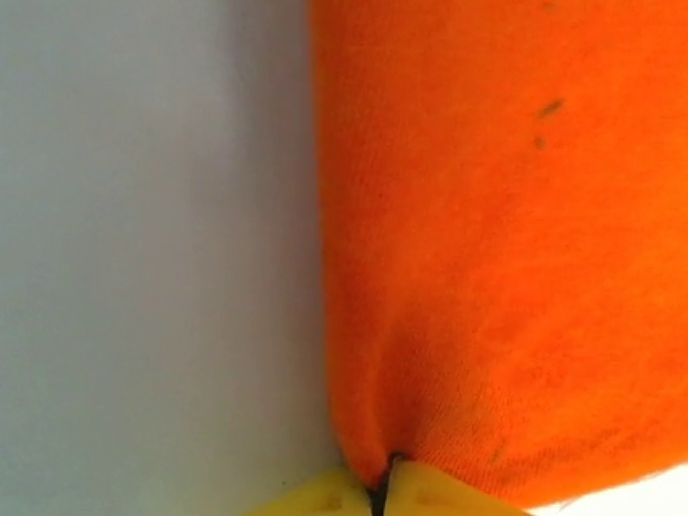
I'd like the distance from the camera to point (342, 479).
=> 8.4 cm
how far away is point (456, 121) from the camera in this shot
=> 7.7 cm
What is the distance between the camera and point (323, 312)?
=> 8.1 cm
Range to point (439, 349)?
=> 8.8 cm
